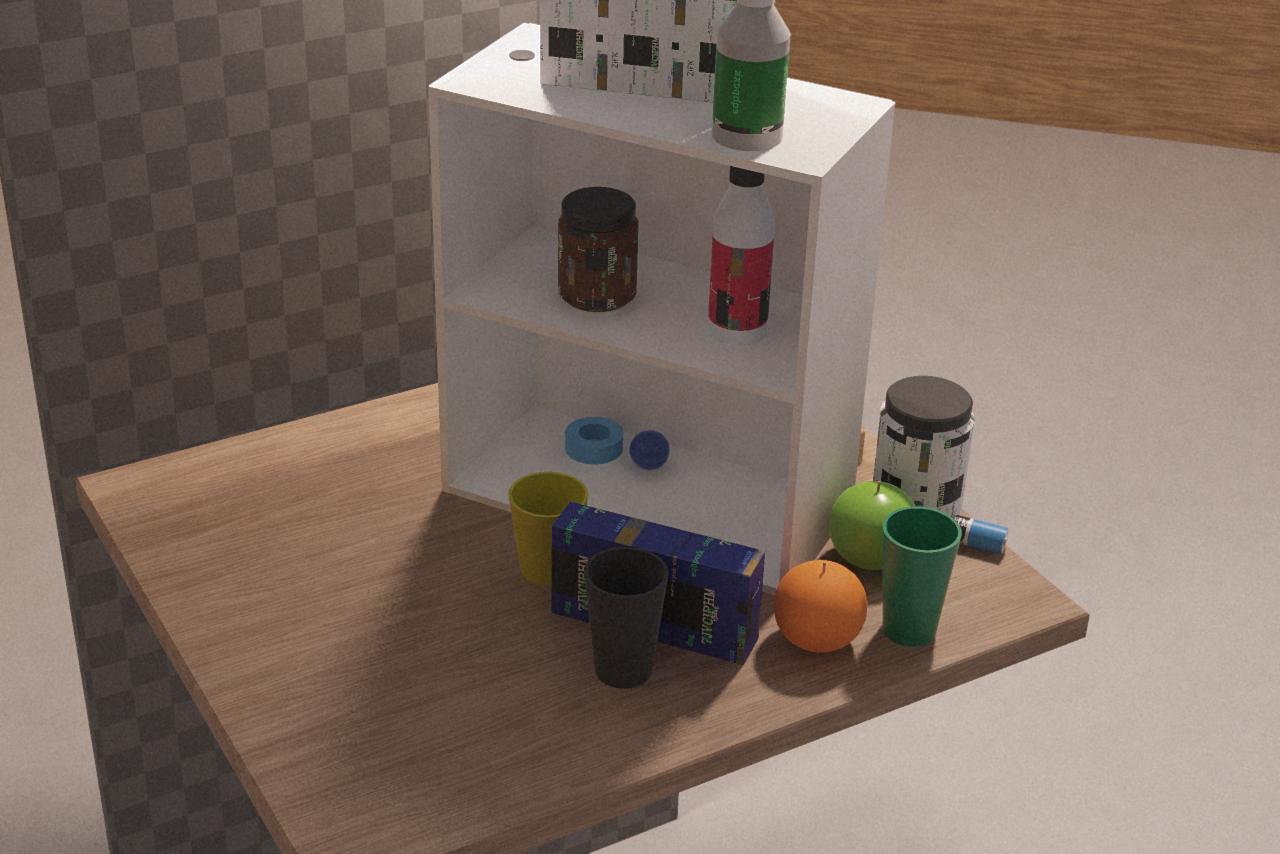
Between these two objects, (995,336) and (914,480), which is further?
(995,336)

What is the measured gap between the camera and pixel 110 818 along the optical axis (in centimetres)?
224.6

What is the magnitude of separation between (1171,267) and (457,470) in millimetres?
2616

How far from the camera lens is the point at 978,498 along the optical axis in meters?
3.441

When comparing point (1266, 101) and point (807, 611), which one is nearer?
point (807, 611)

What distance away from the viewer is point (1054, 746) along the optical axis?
2909 millimetres

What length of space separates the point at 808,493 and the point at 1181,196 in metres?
2.948

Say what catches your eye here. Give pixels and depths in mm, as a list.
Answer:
- box (695, 586): 1702 mm
- ball (649, 450): 1938 mm

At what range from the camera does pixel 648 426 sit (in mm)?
2003

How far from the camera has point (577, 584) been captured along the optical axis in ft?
5.748

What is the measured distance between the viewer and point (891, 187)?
14.657 ft

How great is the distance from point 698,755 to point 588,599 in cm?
15.8

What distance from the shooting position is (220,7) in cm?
183.8

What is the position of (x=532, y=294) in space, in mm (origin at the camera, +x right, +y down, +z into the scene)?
(-99, -122, 1831)

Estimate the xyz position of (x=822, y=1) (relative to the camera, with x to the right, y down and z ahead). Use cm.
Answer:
(43.5, -101.4, 474.1)

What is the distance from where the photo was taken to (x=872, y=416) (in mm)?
3655

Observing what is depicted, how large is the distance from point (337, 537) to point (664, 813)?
1022 mm

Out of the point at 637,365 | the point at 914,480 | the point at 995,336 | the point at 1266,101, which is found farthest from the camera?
the point at 1266,101
